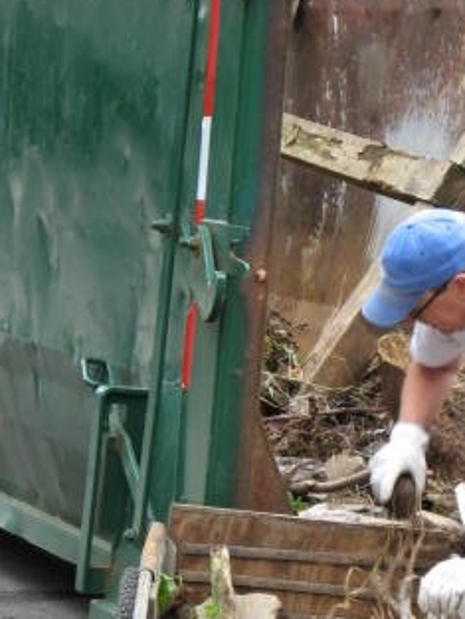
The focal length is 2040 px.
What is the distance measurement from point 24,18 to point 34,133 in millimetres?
386

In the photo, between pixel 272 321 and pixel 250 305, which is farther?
pixel 272 321

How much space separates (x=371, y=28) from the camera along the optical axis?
331 inches

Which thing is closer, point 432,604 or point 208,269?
point 432,604

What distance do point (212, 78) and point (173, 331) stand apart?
723mm

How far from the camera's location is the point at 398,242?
4545 millimetres

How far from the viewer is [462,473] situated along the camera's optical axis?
625cm

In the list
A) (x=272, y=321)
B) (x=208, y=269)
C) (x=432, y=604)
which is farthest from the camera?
(x=272, y=321)

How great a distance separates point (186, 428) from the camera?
18.7 feet

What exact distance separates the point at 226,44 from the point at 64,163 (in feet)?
3.70

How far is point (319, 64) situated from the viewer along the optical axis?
875cm

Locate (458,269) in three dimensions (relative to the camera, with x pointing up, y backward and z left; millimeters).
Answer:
(88, -4533, -502)

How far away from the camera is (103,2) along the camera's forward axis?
6.33 metres

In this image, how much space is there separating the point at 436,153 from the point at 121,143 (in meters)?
1.97

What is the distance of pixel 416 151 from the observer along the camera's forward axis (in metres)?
7.99

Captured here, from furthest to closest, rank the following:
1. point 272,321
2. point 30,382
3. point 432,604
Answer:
point 272,321 → point 30,382 → point 432,604

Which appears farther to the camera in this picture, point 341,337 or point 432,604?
point 341,337

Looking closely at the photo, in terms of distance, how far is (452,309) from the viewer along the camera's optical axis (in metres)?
4.62

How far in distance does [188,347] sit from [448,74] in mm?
2580

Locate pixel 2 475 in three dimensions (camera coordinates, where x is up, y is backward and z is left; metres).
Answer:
(-0.59, -7.22, 0.81)

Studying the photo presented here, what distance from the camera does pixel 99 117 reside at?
6.37 m

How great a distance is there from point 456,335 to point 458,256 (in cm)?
32

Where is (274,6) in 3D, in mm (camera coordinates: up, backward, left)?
(807, -5490, -112)
